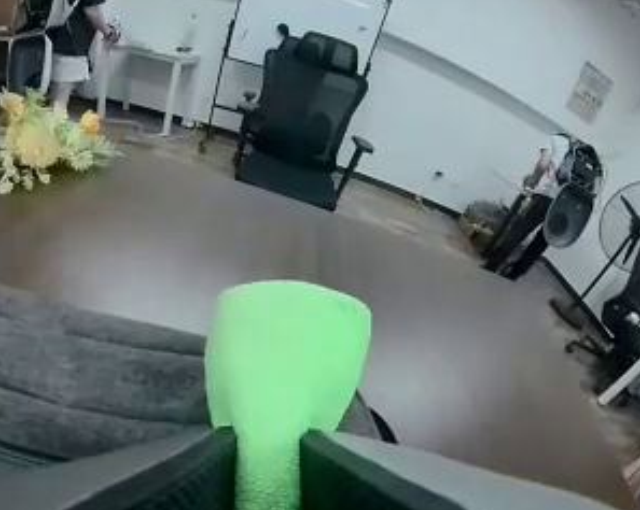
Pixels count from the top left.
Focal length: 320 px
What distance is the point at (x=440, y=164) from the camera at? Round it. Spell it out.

eleven feet

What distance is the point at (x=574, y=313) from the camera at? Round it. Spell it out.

nine feet

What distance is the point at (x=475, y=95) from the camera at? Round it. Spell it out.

ten feet

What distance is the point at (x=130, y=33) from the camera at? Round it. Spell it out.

eight feet

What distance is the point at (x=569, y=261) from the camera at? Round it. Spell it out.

eleven feet

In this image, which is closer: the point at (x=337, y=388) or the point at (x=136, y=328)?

the point at (x=337, y=388)

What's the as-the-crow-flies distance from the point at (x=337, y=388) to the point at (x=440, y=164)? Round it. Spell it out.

twelve feet

